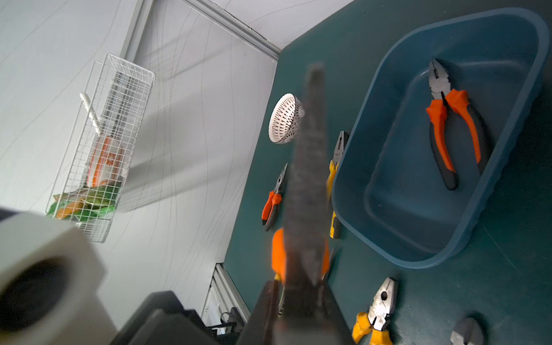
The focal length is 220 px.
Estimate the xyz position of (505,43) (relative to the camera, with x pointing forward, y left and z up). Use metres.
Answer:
(0.210, -0.237, 0.125)

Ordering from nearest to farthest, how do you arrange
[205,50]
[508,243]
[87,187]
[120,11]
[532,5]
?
1. [508,243]
2. [532,5]
3. [87,187]
4. [120,11]
5. [205,50]

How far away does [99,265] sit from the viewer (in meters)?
0.08

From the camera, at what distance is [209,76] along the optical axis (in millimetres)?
699

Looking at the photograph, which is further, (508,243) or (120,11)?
(120,11)

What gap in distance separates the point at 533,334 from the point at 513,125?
0.533 feet

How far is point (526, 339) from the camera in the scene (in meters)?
0.17

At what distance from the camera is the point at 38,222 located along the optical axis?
0.223 ft

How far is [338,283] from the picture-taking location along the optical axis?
0.34 metres

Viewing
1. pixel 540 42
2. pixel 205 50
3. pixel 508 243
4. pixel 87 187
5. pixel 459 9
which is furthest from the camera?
pixel 205 50

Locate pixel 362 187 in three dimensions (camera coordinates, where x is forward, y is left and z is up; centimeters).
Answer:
(32.3, -13.2, -2.1)

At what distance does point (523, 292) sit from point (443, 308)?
6.9 cm

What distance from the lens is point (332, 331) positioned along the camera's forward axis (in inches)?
2.48

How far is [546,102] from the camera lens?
192 mm

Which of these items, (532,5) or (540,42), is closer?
(540,42)

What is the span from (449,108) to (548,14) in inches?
4.52

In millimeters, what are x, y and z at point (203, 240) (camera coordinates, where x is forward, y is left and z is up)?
(747, 236, -210)

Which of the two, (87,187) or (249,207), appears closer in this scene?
(87,187)

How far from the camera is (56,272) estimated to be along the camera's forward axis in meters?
0.07

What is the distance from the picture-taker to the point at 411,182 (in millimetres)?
279

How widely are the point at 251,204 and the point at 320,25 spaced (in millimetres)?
512

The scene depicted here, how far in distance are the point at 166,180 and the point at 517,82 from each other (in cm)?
75.1

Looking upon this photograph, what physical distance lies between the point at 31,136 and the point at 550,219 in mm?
863
